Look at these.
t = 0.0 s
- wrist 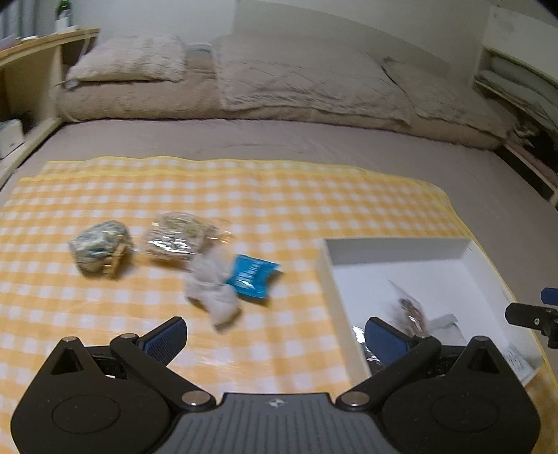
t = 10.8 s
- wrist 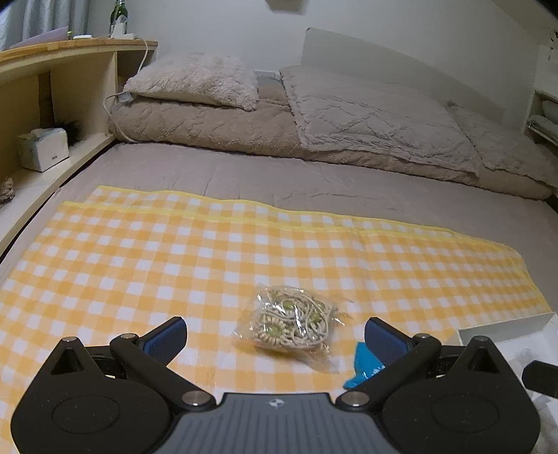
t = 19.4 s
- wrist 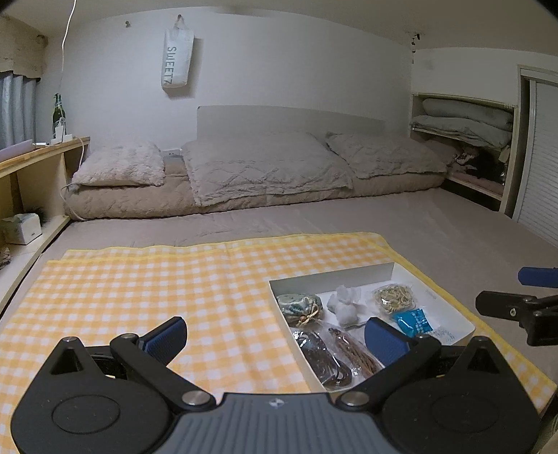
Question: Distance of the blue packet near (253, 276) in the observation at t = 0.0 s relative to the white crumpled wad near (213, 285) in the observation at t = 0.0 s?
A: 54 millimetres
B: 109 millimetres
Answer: A

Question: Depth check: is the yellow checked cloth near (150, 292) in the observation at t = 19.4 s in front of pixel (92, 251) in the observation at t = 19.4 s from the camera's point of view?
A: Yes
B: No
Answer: A

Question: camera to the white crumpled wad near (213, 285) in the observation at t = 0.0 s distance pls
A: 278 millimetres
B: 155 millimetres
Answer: A

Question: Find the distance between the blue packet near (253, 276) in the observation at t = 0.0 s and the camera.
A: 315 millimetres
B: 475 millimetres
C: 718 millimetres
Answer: A

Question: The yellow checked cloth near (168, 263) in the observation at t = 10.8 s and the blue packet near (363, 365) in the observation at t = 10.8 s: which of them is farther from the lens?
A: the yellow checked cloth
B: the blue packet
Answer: A

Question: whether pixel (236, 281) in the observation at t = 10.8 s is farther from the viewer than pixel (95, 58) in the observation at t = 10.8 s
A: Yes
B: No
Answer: B

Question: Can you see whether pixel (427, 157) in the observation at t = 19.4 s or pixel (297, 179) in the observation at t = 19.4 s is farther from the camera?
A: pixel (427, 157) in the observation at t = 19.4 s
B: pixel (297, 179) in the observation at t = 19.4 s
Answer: A

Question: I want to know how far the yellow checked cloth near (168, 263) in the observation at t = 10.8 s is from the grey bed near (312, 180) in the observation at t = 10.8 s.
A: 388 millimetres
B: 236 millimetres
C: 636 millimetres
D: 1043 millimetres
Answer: A

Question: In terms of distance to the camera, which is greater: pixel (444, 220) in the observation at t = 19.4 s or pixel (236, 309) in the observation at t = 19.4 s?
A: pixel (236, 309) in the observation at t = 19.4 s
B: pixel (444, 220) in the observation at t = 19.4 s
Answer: B

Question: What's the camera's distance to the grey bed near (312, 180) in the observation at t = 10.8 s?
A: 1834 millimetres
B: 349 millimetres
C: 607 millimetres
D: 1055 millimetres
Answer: C

